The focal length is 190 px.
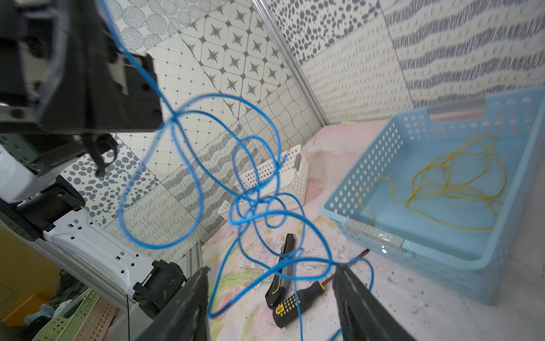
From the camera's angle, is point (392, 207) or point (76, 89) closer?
point (76, 89)

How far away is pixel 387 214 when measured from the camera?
347mm

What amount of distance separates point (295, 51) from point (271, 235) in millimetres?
669

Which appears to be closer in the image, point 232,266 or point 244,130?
point 232,266

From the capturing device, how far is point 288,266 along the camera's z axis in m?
0.381

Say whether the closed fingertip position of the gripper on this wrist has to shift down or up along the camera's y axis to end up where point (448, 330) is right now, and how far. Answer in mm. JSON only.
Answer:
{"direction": "down", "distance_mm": 115}

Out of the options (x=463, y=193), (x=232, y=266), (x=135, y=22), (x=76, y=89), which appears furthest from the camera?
(x=135, y=22)

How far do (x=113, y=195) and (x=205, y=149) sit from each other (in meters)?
0.321

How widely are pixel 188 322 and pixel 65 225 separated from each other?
0.455 meters

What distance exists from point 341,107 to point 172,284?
30.39 inches

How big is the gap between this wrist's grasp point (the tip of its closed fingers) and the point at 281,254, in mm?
343

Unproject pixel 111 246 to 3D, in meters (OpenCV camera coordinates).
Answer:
(-0.317, 0.148, 0.380)

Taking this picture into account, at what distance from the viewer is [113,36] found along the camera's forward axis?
125mm

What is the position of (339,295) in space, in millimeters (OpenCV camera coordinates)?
(33, 56, 89)

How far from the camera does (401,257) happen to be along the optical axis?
0.843 ft

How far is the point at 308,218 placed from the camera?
1.547ft

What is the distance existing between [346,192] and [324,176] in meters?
0.200

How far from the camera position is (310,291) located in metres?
0.312

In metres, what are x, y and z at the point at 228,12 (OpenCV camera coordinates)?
(-0.155, -0.532, 0.706)

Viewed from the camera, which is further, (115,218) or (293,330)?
(115,218)

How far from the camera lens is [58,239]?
346 mm

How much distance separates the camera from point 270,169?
0.726m

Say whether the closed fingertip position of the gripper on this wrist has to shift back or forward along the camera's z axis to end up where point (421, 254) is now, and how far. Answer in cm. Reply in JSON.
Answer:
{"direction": "forward", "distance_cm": 10.4}

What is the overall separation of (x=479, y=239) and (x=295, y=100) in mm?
728

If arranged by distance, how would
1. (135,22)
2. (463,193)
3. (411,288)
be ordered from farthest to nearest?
(135,22) → (463,193) → (411,288)

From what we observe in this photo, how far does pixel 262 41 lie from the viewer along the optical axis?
0.769 meters

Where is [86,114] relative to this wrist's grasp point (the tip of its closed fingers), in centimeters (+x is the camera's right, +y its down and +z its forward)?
(-10.9, -7.9, 1.7)
